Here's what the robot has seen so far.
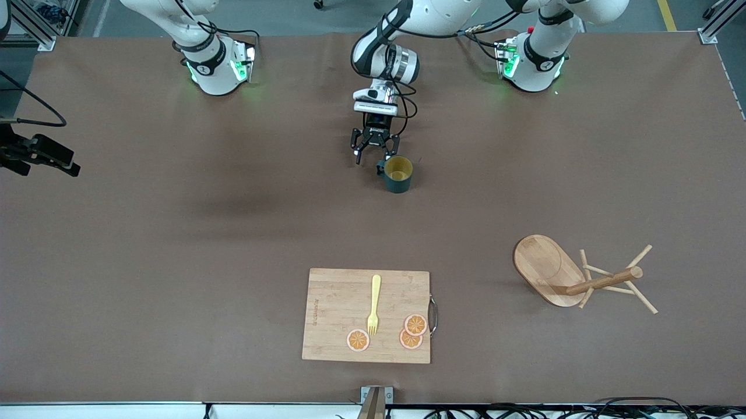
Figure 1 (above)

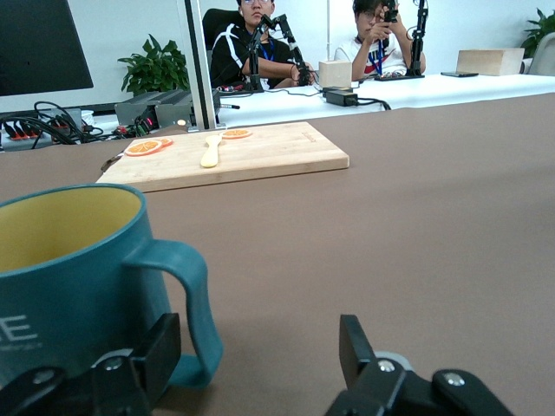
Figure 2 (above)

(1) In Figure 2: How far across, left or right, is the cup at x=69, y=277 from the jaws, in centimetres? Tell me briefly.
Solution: For the cup at x=69, y=277: 6.3 cm to the left.
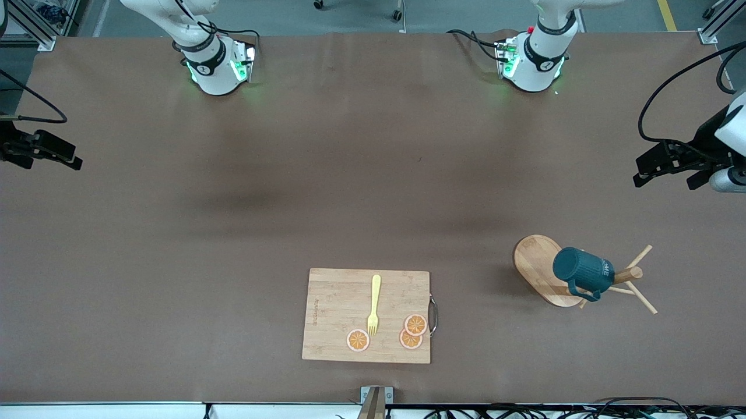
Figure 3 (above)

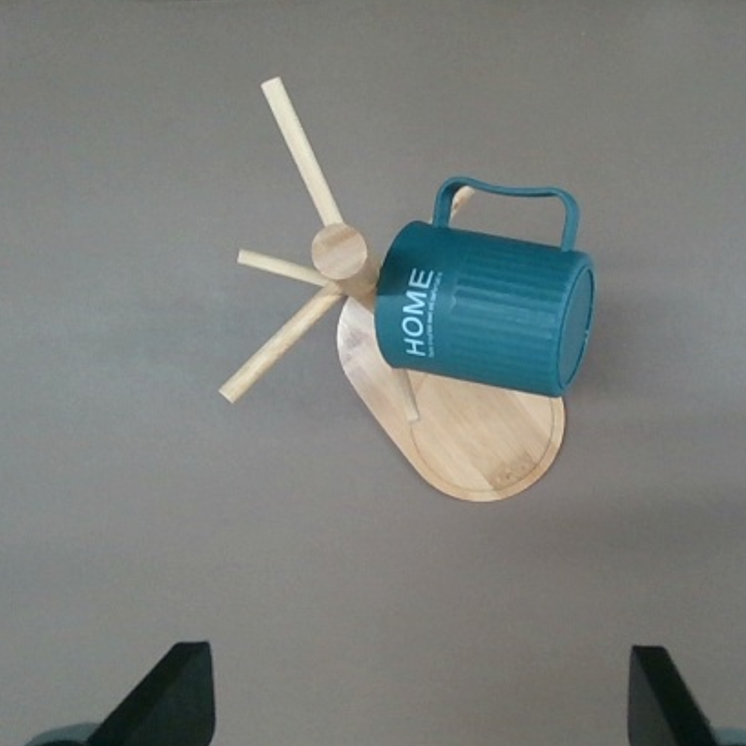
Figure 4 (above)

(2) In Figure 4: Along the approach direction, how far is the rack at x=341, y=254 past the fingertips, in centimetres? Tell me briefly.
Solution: Around 15.3 cm to go.
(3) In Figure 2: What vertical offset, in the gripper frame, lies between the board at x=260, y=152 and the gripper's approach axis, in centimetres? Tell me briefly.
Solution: 12.0 cm up.
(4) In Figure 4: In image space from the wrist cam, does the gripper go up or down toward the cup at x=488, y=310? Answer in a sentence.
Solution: Go up.
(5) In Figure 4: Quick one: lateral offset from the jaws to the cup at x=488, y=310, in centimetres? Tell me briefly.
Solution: 2.1 cm to the right or so.
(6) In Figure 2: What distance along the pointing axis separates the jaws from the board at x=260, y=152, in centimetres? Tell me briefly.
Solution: Around 34.3 cm to go.
